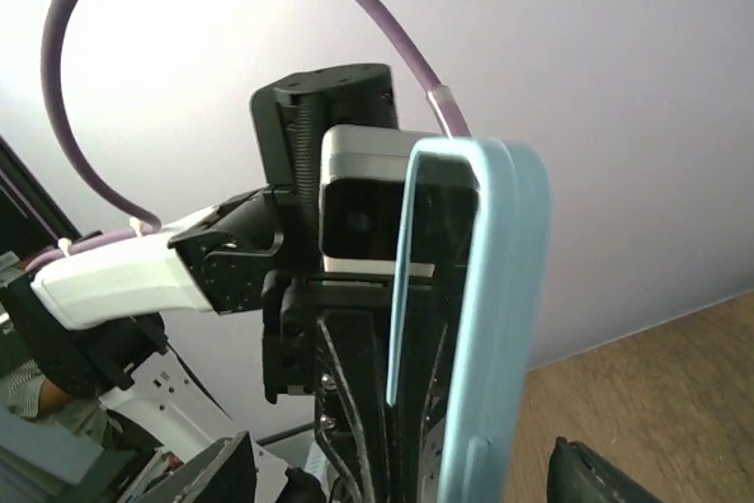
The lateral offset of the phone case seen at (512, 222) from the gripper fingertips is 15 millimeters right.
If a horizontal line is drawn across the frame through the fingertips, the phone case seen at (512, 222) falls above it.
